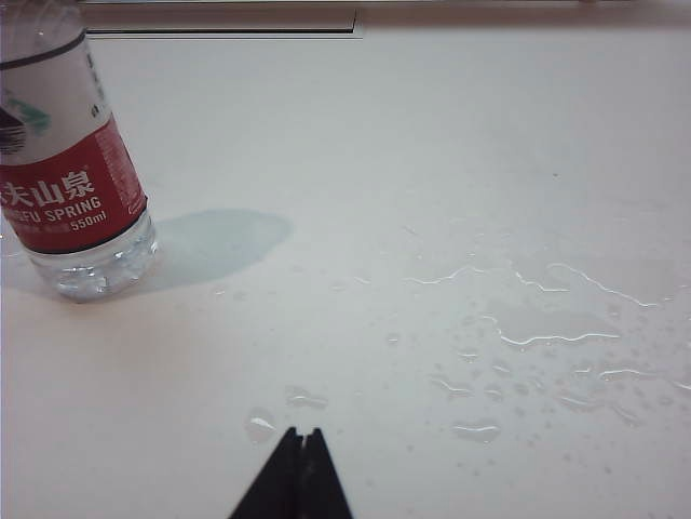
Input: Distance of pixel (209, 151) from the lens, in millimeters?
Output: 386
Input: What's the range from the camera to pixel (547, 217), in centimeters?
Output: 31.1
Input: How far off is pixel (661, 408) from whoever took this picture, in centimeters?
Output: 21.1
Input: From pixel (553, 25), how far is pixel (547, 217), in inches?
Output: 15.1
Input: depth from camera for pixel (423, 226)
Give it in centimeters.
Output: 30.9
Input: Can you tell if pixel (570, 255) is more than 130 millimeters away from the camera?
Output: Yes.
